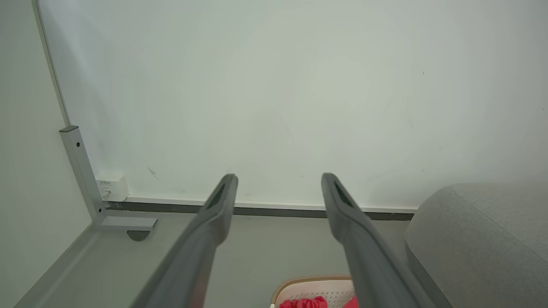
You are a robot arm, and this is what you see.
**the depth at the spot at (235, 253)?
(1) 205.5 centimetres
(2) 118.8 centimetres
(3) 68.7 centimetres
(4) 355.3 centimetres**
3

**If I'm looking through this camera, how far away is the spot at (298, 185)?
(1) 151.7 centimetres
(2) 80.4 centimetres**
2

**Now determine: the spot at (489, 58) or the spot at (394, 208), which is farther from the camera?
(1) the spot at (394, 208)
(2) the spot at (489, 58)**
1

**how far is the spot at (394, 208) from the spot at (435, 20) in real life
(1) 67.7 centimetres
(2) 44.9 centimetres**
1

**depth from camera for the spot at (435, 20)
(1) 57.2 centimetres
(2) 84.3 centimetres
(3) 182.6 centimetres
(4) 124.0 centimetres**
1

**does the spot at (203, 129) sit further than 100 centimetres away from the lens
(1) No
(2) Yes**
1

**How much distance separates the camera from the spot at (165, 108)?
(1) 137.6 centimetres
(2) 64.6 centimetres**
2

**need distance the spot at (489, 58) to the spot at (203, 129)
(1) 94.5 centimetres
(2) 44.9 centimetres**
1

